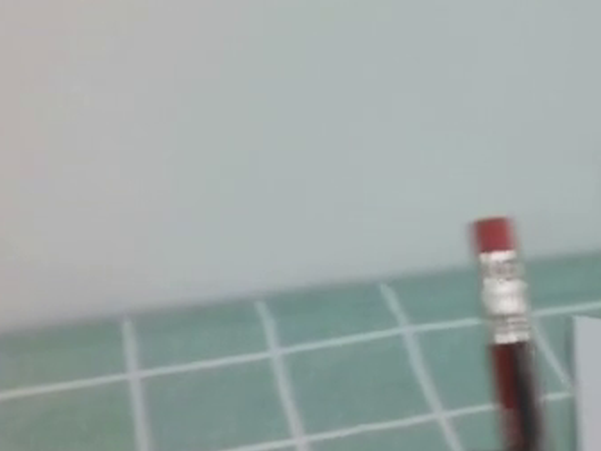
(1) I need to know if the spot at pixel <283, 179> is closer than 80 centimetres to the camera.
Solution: yes
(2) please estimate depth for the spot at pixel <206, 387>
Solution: about 37.8 centimetres
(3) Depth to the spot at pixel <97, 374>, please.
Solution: about 38.5 centimetres
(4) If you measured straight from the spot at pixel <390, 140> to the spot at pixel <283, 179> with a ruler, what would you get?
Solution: about 4.2 centimetres
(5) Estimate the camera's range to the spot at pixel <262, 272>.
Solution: about 41.6 centimetres
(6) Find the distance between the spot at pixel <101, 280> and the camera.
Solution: about 40.3 centimetres
